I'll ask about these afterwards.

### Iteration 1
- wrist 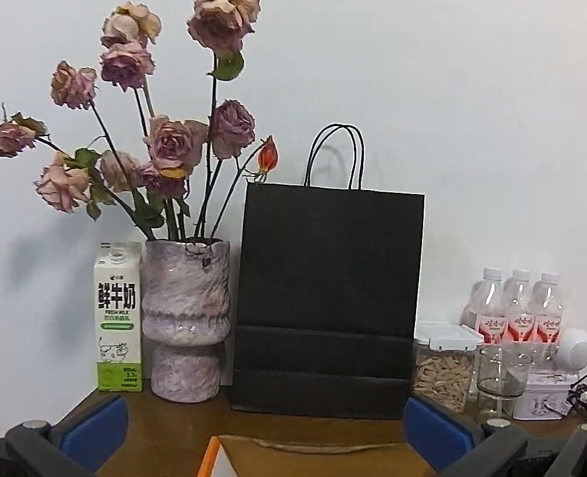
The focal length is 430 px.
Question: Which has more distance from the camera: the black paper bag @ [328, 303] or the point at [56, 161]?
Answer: the black paper bag @ [328, 303]

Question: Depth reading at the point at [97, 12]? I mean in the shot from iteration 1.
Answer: about 69.7 cm

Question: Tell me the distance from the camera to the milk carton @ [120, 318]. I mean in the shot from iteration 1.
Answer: about 61.4 cm


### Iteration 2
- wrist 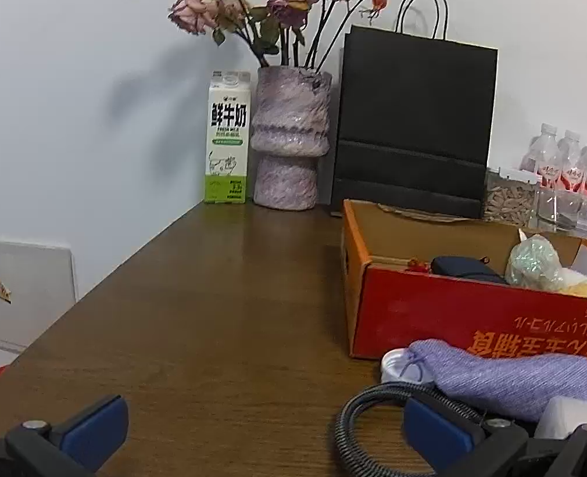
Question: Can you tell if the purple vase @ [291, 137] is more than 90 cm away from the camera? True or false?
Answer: false

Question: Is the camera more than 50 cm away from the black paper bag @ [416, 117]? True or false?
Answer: true

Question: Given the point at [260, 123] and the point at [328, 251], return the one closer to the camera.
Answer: the point at [328, 251]

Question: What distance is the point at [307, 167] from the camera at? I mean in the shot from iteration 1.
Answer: about 68.5 cm

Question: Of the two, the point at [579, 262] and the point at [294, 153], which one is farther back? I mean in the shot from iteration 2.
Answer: the point at [294, 153]

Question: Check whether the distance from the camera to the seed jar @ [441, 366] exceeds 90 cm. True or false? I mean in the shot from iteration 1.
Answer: false

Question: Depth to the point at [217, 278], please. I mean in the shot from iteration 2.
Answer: about 43.1 cm

